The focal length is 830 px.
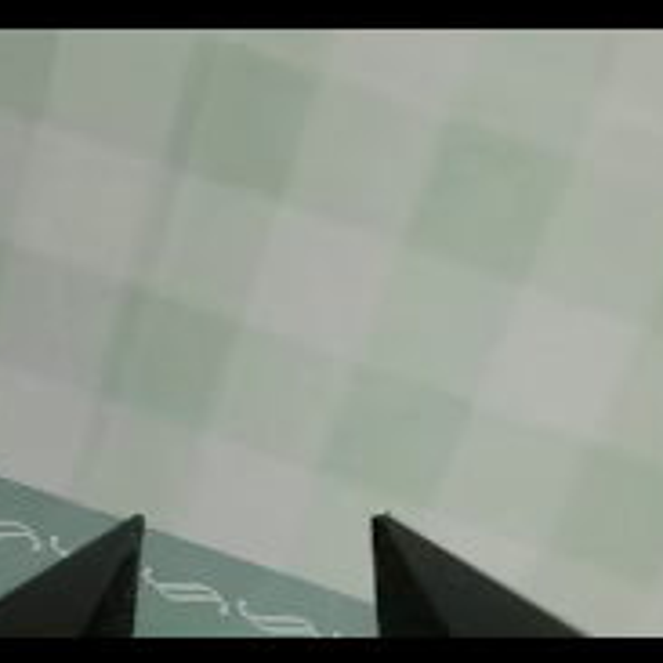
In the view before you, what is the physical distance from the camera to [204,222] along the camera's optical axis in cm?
26.1

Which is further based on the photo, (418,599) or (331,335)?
(331,335)

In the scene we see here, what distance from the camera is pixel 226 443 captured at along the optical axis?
10.84 inches

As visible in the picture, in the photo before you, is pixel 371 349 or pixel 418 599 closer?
pixel 418 599

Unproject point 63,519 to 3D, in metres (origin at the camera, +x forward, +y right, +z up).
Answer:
(0.282, -0.094, -0.066)

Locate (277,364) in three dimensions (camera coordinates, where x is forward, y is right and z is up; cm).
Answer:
(27.0, -1.8, -1.1)

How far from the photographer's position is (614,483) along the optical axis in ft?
0.908

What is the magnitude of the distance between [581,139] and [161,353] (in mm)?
143

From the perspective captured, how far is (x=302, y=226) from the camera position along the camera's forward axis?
26.1 cm

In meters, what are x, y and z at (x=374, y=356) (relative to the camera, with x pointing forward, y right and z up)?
(0.269, 0.014, -0.008)

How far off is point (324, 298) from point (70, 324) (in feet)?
0.275

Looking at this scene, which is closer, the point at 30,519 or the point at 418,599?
the point at 418,599

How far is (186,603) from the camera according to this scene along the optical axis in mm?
288

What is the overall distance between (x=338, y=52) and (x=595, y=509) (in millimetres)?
166

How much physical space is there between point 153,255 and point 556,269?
0.409ft

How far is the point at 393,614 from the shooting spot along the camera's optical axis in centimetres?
17.7

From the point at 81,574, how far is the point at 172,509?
0.433ft

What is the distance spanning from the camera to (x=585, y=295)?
10.40 inches

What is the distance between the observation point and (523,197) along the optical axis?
0.258m

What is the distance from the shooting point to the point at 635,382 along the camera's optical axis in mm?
270

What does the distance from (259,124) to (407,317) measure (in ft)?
0.246
